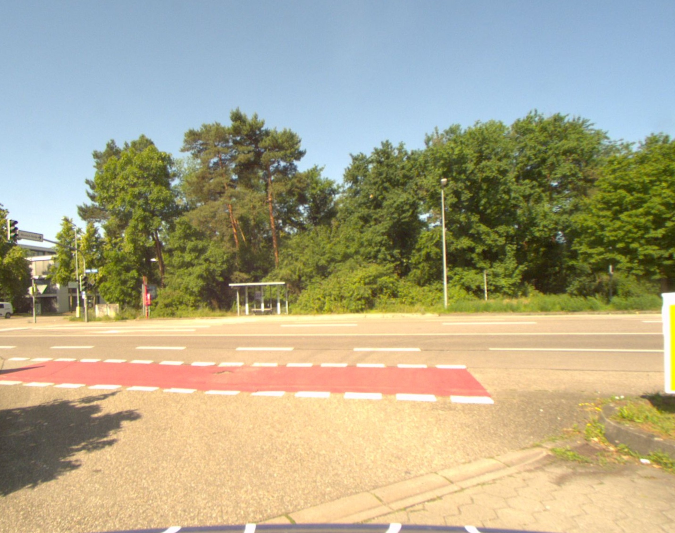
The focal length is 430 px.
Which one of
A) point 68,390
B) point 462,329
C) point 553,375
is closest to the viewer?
point 68,390

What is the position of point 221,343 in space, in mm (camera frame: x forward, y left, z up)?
(12394, 3546, -2319)

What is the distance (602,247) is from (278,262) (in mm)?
22448

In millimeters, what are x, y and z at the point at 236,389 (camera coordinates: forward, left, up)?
(7071, 1775, -2131)

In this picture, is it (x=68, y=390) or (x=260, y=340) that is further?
(x=260, y=340)

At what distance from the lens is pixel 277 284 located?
102 feet

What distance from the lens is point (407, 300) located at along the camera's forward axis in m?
30.9

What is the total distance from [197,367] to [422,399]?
494 centimetres

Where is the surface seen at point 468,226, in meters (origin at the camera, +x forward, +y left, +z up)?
(35.66, -9.36, 2.87)

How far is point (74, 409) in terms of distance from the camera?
5679mm

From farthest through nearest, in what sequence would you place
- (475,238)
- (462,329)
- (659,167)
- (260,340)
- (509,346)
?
(475,238)
(659,167)
(462,329)
(260,340)
(509,346)

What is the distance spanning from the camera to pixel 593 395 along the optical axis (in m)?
6.85

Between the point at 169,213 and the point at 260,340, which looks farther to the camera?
the point at 169,213

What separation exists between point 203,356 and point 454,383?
595cm

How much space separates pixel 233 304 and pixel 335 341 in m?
23.8

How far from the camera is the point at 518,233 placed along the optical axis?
36.8 m

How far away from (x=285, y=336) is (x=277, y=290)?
2093 centimetres

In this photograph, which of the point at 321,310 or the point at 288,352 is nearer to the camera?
the point at 288,352

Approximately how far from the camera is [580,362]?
9.33m

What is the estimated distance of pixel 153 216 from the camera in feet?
112

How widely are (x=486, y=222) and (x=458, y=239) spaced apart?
343 centimetres

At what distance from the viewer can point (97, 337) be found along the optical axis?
1450 centimetres

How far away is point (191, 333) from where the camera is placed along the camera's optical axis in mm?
15355
